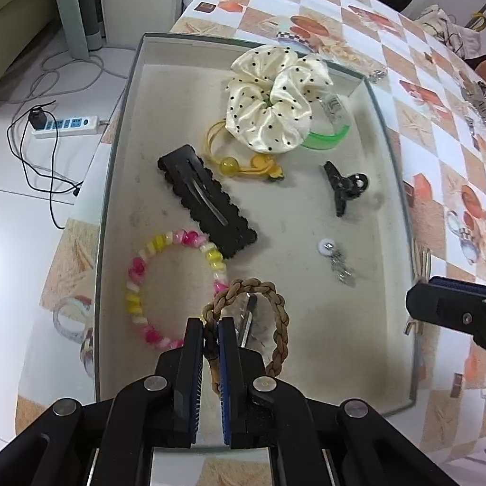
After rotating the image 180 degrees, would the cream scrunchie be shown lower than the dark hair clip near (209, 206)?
Yes.
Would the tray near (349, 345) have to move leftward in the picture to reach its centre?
Yes.
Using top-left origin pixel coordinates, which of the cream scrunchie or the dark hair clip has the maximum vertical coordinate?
The dark hair clip.
